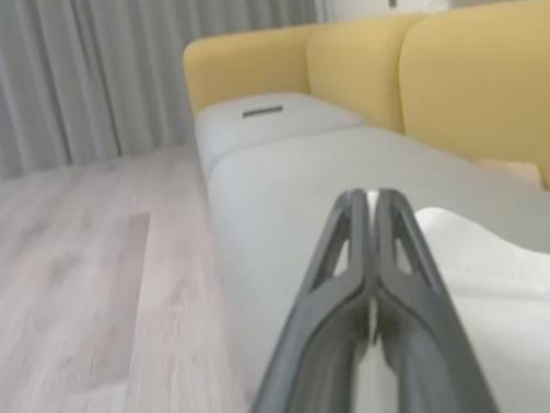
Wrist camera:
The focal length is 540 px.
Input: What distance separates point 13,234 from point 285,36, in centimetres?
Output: Looks like 155.7 centimetres.
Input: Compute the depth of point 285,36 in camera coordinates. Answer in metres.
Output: Estimated at 2.790 metres.
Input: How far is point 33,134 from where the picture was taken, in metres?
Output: Estimated at 3.622 metres.
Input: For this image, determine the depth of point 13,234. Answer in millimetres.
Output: I'd say 2442 millimetres.
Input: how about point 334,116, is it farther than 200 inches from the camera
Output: no
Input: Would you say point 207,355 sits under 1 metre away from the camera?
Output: no
